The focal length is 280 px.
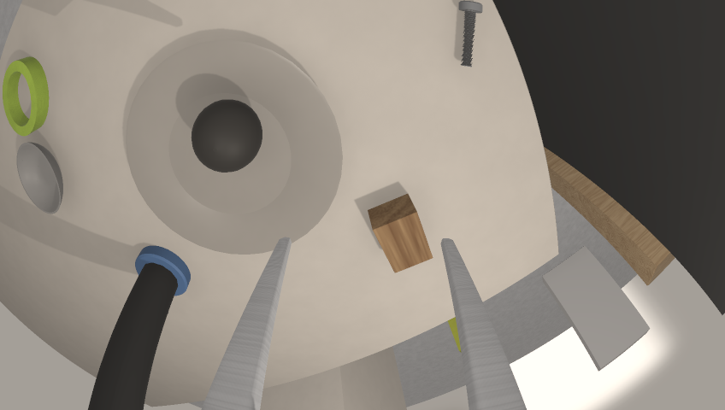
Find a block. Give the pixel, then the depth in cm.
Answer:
(400, 233), 30.6 cm

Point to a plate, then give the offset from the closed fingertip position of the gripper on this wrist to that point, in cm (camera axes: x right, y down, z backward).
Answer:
[252,192], offset (-12.2, -3.1, -16.3)

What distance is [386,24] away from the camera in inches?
8.63

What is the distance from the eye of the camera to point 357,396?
3.132ft

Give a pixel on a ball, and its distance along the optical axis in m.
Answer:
(226, 136), 0.194 m

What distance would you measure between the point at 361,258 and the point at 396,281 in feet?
0.252

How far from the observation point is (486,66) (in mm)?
249

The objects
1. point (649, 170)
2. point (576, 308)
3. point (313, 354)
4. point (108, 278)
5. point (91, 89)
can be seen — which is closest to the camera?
point (91, 89)

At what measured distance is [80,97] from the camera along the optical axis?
192mm

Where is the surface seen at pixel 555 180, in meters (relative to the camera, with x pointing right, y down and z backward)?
(0.932, -0.118, -1.139)

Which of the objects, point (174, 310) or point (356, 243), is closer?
point (356, 243)

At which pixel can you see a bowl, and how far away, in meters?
[48, 177], 0.223 meters

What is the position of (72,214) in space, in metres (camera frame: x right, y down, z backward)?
(-0.445, 0.015, -0.267)

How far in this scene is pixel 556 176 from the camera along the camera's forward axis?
43.63 inches

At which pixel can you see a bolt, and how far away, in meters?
(468, 24), 0.211 meters

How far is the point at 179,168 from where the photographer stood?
263mm

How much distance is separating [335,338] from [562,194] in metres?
1.241

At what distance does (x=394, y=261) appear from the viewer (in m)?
0.329

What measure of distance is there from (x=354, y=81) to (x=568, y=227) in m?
2.270

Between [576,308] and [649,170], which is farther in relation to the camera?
[576,308]

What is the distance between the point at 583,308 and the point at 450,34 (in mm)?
2426

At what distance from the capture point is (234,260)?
34.8 cm
